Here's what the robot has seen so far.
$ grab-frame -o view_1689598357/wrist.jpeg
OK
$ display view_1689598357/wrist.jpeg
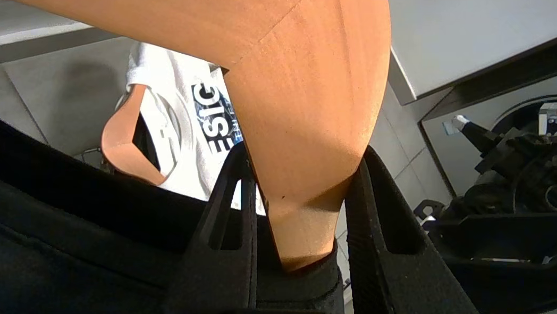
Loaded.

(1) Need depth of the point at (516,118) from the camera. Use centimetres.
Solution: 131 centimetres
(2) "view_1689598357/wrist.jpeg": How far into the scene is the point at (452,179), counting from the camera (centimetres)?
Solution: 156 centimetres
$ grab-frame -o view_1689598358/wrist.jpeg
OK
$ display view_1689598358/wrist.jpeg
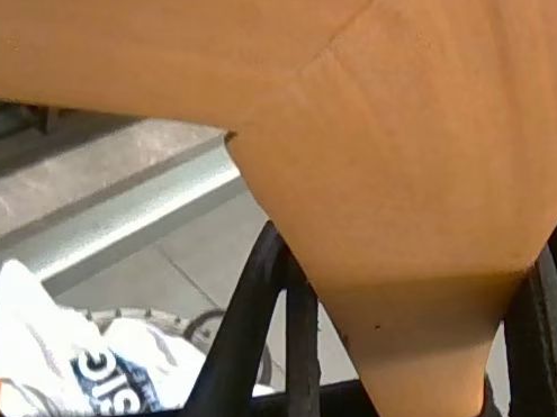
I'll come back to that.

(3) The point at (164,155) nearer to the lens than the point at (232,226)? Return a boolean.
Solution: true
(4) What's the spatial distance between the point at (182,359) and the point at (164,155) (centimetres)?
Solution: 45 centimetres
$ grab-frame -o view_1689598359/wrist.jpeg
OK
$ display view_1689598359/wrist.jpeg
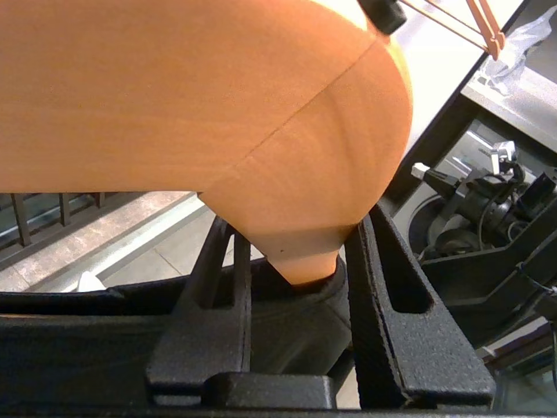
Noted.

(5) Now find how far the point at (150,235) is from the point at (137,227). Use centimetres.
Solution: 20 centimetres
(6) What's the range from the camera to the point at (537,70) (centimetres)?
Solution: 178 centimetres
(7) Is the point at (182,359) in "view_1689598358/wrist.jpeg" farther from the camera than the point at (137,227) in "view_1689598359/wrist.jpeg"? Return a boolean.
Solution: false
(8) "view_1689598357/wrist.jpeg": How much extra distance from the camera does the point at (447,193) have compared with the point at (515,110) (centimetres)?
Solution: 33 centimetres
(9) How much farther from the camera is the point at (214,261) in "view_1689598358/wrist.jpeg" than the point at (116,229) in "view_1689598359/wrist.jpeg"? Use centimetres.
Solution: 25 centimetres
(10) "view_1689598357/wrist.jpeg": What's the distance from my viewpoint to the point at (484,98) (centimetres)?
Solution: 135 centimetres
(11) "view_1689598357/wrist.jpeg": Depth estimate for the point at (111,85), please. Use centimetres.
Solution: 87 centimetres
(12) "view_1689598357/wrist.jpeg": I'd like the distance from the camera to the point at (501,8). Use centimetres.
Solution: 118 centimetres
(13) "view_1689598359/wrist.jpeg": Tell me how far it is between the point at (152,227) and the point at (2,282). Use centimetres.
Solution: 59 centimetres
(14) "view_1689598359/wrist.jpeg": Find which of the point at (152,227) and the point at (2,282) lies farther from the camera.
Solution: the point at (152,227)
